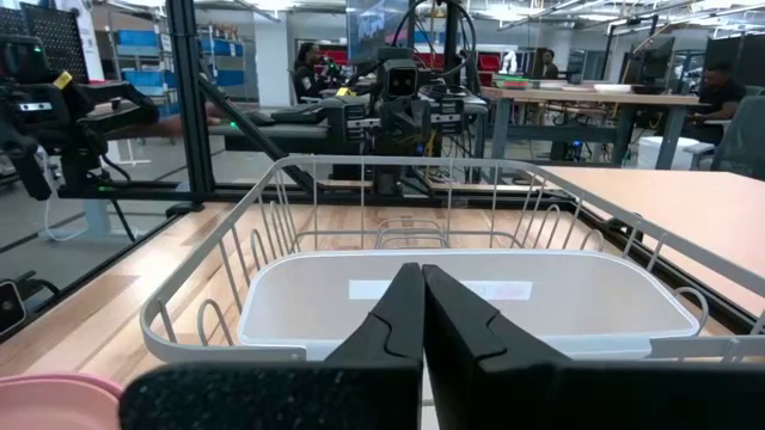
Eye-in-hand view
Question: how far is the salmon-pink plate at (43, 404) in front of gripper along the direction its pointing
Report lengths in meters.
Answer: 0.103 meters

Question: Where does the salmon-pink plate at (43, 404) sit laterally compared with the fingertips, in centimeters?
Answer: Left: 24.5 centimeters

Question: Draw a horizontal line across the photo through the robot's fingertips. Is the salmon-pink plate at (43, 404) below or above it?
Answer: Below

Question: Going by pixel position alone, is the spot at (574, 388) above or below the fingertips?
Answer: Below

